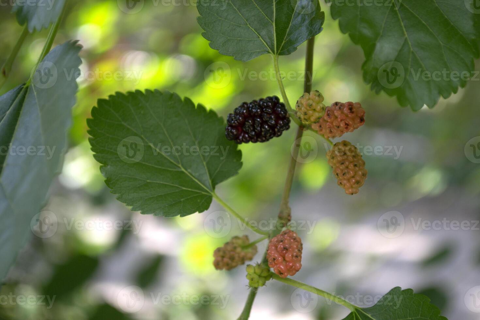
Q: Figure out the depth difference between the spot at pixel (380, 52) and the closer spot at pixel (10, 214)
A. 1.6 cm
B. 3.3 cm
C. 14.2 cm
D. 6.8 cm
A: B. 3.3 cm
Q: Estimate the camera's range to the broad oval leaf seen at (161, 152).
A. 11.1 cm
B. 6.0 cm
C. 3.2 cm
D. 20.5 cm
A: D. 20.5 cm
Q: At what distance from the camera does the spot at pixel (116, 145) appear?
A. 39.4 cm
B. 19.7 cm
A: B. 19.7 cm
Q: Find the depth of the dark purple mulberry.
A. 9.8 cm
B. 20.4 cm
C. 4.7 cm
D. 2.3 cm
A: B. 20.4 cm
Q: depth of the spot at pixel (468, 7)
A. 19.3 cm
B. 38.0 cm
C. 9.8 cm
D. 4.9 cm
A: A. 19.3 cm
